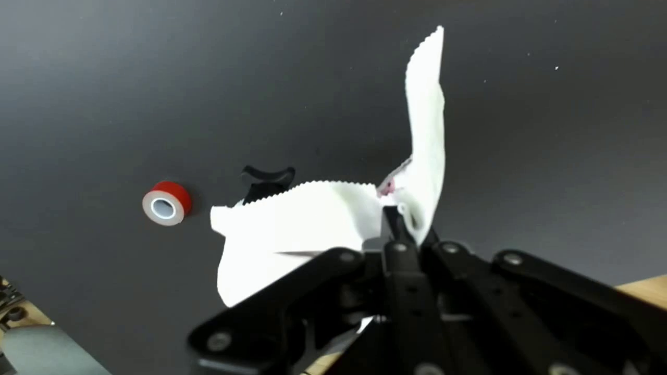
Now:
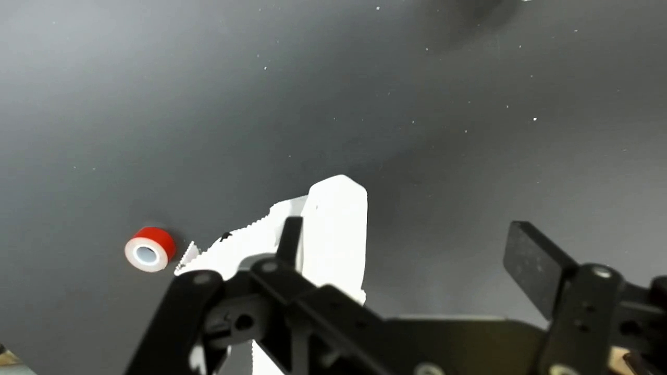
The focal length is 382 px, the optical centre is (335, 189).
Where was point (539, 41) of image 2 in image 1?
out of view
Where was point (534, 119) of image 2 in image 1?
[556, 68]
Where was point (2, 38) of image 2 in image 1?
out of view
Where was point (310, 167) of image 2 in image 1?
[325, 120]
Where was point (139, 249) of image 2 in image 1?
[156, 202]
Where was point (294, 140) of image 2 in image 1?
[309, 91]
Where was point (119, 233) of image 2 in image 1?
[136, 187]
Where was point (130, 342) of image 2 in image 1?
[148, 296]
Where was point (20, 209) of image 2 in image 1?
[39, 162]
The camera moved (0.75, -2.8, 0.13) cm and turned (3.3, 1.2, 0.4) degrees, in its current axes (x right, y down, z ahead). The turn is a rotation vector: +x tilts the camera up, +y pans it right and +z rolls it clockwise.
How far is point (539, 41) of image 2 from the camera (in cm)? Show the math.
Same point in image 1: out of view, so can't triangulate
Depth by eye ≈ 35.9 cm
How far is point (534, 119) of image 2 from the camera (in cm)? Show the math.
Same point in image 1: (556, 68)
Lens distortion: small
Without the rotation = (556, 68) rotated by (-3.3, -1.2, -0.4) degrees = (541, 92)
Parallax in y = 92 − 119 = -27 px
Pixels from centre = 92 − 189 = -97 px
Depth = (focal length × move down − pixels from centre × move ahead) / parallax = (382 × (-2.8) − (-97) × 0.13) / (-27) = (-1069.6 − (-12.61)) / (-27) = -1056.99 / (-27) = 39.1 cm
